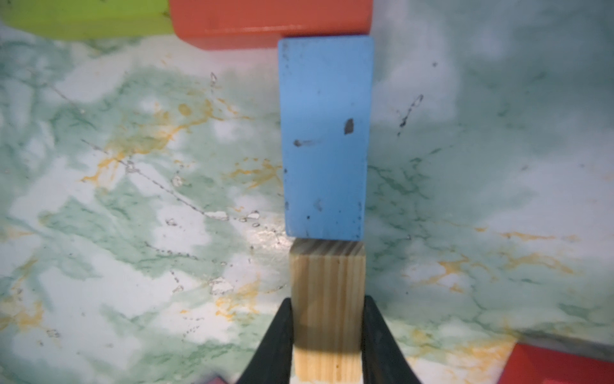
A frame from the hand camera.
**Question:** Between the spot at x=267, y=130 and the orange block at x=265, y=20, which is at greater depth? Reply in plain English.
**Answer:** Of the two, the spot at x=267, y=130 and the orange block at x=265, y=20, the farther is the spot at x=267, y=130.

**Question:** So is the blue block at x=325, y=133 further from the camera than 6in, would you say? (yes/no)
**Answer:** no

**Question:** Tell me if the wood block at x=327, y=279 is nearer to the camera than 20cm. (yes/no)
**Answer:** yes

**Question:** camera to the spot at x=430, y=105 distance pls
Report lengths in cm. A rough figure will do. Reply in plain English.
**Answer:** The camera is separated from the spot at x=430, y=105 by 8cm.

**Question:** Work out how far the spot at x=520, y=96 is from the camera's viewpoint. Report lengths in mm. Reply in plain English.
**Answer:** From the viewpoint of this photo, the spot at x=520, y=96 is 74mm away.

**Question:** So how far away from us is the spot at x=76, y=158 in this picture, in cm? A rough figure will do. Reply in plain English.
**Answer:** The spot at x=76, y=158 sits 10cm from the camera.

